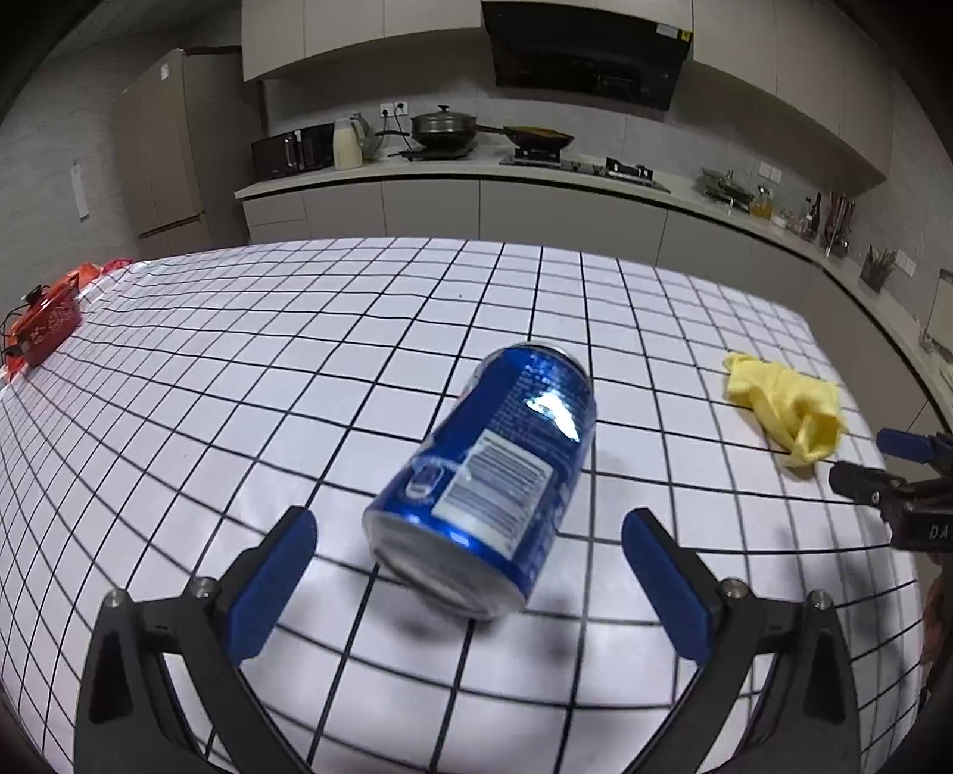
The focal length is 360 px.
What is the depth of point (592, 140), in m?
1.38
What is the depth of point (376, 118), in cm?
149.6
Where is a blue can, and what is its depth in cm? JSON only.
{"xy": [468, 520], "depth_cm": 9.7}
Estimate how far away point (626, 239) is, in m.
1.25
